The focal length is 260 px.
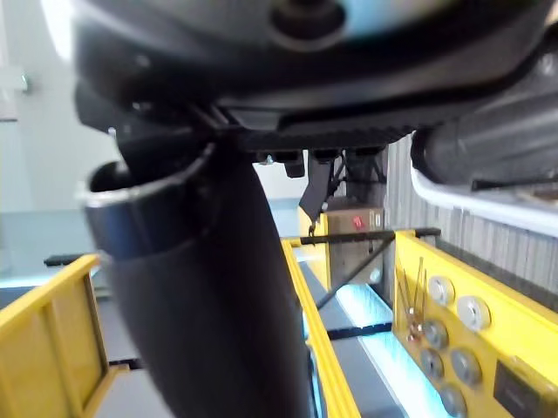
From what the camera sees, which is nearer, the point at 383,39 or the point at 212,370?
the point at 383,39

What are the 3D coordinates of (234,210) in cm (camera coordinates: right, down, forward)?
(-1.3, -0.1, 7.1)

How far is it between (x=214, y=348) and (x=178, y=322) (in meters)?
0.013

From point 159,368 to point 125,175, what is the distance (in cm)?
5.3

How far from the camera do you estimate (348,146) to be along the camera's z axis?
0.246 ft

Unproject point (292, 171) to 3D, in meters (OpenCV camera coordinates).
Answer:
(0.004, -0.019, 0.118)

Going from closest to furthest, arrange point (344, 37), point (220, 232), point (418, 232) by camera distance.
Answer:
point (344, 37)
point (220, 232)
point (418, 232)

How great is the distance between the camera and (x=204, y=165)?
0.063 meters

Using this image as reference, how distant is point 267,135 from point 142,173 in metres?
0.034

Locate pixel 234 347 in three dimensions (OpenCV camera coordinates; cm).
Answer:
(-1.4, 3.7, 7.3)

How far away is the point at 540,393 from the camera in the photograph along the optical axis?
574 millimetres

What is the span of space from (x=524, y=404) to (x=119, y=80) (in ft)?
3.117

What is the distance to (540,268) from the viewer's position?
79.3 cm

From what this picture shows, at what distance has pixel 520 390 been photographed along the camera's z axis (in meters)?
0.620

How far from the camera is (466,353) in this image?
790 millimetres

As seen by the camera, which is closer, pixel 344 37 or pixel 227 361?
pixel 344 37

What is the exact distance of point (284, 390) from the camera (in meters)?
0.085

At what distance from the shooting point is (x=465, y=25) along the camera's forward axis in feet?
0.138

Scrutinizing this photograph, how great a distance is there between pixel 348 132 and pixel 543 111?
0.882ft

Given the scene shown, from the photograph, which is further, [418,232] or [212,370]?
[418,232]

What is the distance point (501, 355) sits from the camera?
2.247ft

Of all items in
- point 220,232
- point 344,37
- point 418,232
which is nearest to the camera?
point 344,37
